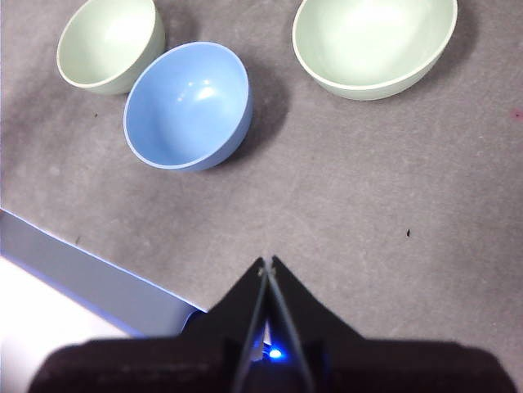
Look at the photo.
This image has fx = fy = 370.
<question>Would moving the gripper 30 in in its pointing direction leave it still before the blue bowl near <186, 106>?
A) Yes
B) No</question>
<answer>B) No</answer>
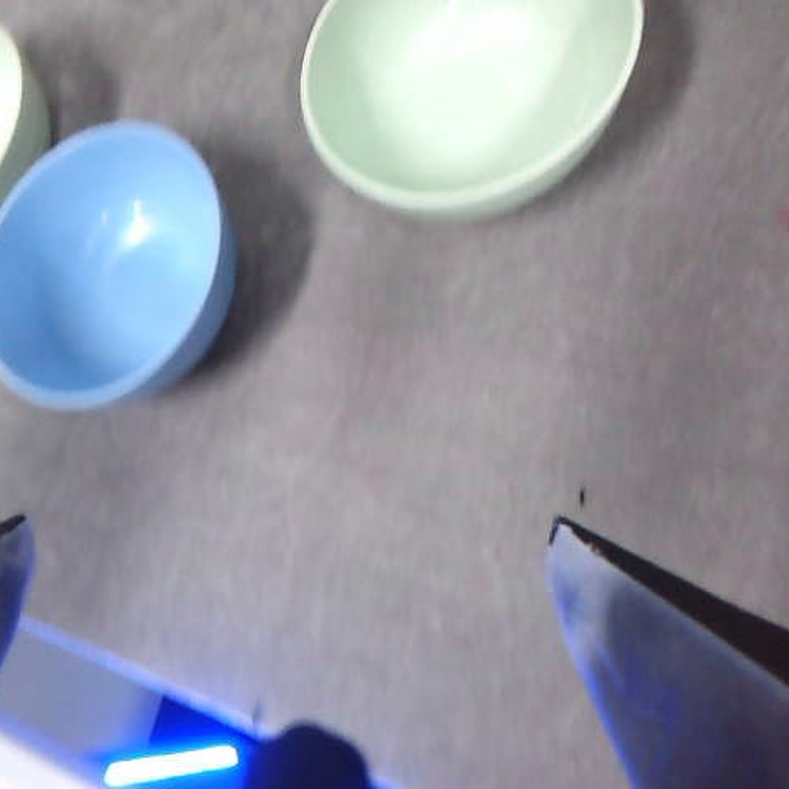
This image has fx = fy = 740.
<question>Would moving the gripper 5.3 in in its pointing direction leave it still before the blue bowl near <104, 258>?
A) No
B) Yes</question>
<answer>B) Yes</answer>
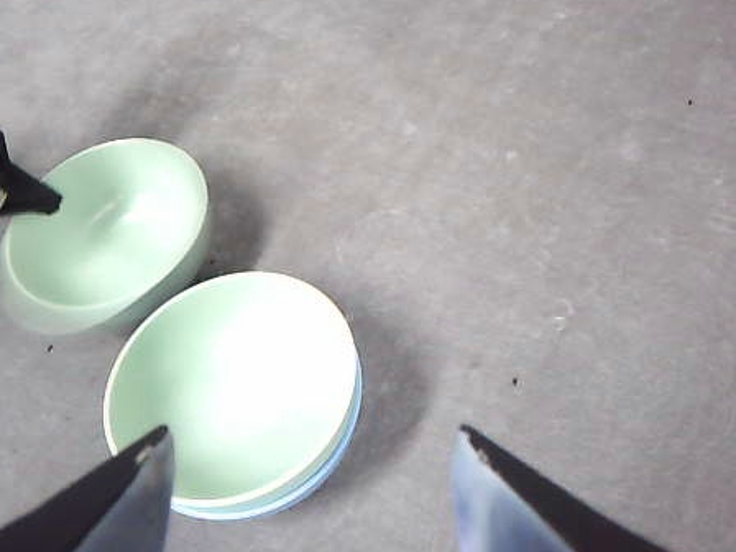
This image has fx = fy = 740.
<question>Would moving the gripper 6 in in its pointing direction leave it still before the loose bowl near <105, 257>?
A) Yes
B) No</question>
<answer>A) Yes</answer>
